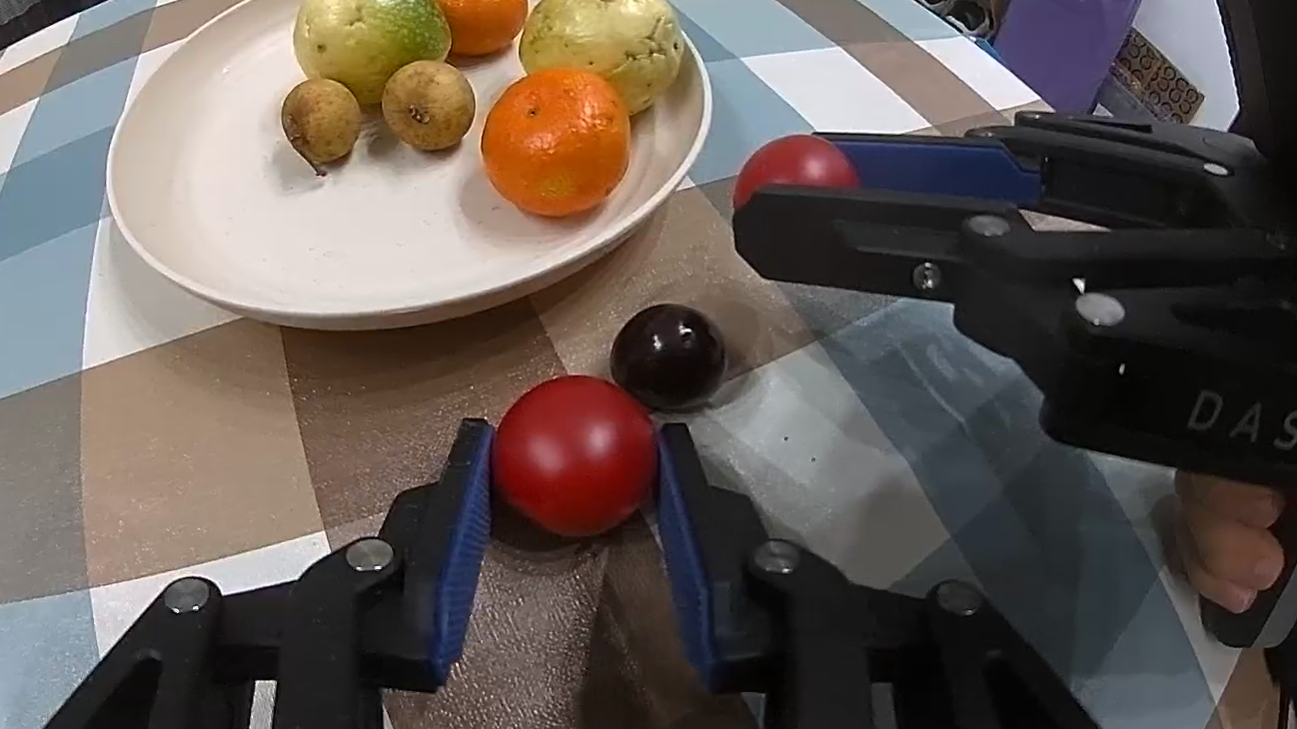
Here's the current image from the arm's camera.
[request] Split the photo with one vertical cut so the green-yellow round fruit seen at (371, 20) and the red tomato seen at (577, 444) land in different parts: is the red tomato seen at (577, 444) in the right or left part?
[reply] right
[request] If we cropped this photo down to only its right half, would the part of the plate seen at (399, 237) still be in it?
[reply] no
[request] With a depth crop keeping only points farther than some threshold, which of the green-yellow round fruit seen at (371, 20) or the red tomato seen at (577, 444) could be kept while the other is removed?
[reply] the green-yellow round fruit
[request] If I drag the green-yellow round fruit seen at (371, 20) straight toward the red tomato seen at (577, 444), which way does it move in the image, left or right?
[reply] right
